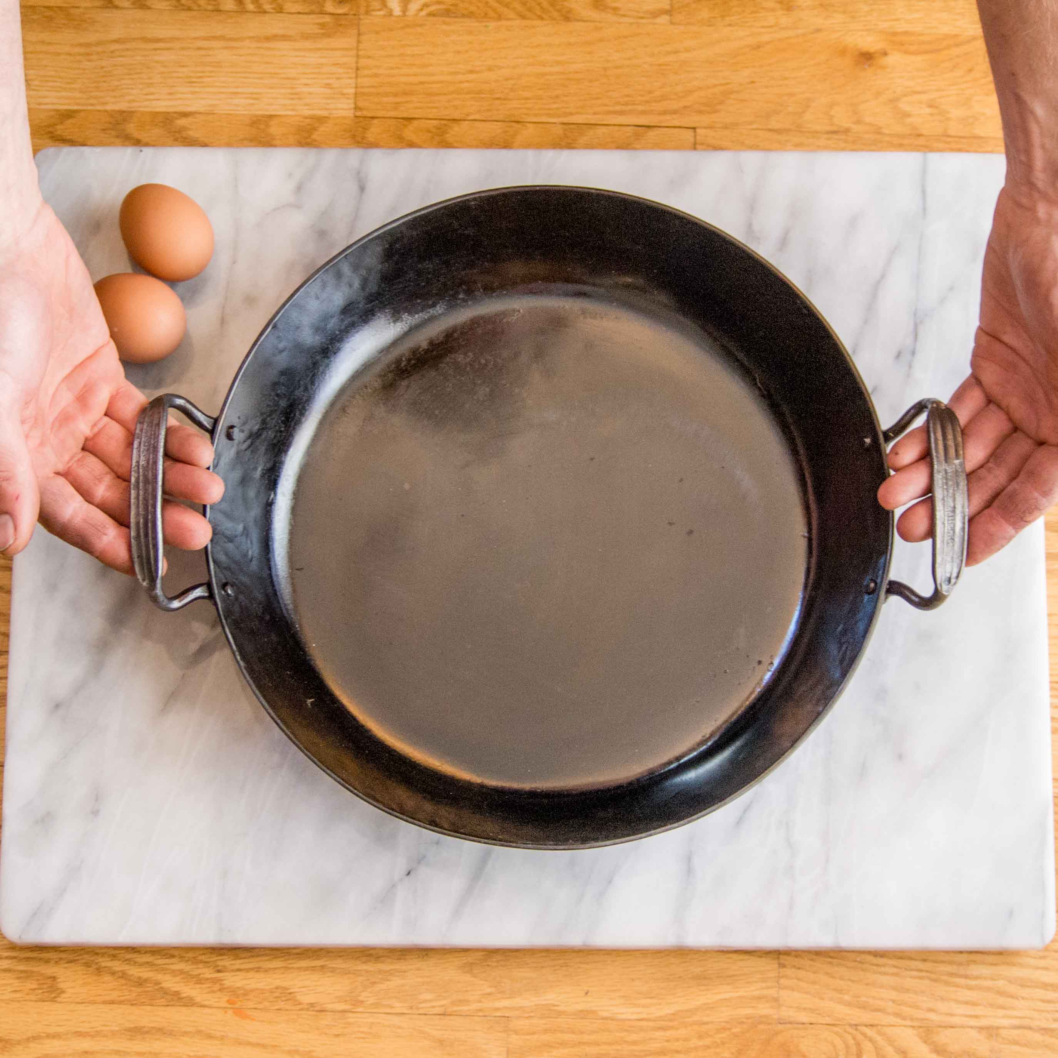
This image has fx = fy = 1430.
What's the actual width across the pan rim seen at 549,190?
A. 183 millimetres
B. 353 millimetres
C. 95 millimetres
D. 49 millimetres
B
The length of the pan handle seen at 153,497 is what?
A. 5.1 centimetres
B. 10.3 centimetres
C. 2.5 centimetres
B
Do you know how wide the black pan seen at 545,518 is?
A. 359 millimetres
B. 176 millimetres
A
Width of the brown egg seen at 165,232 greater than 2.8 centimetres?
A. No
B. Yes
B
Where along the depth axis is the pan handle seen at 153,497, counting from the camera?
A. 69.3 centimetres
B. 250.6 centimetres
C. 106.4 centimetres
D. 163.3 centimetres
A
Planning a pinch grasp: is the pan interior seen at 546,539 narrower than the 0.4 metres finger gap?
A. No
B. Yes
B
